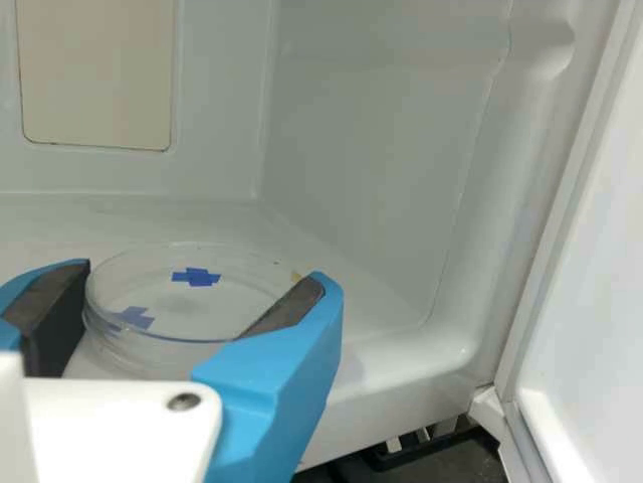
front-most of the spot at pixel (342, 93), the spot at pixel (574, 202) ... spot at pixel (574, 202)
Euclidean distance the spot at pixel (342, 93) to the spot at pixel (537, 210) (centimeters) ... 16
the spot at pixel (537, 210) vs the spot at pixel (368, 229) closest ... spot at pixel (537, 210)
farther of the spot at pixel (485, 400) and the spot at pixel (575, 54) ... spot at pixel (485, 400)
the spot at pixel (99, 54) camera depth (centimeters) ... 33
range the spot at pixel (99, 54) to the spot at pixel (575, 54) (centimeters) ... 31
